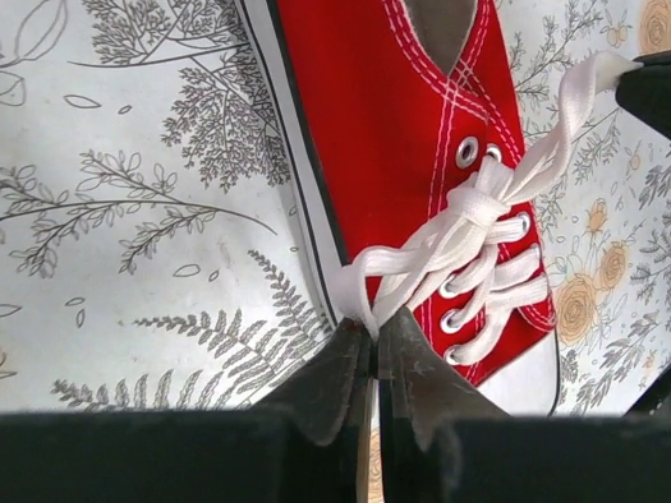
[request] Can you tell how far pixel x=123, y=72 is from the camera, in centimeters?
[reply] It's about 16.7 centimeters away.
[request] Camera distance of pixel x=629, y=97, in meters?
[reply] The depth is 0.160 meters.
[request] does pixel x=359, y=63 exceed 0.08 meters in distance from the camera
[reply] Yes
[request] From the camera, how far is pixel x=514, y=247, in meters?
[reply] Somewhere near 0.197 meters.
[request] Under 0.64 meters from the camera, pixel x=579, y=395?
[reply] Yes
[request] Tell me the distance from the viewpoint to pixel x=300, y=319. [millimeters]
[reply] It's roughly 214 millimeters from the lens.
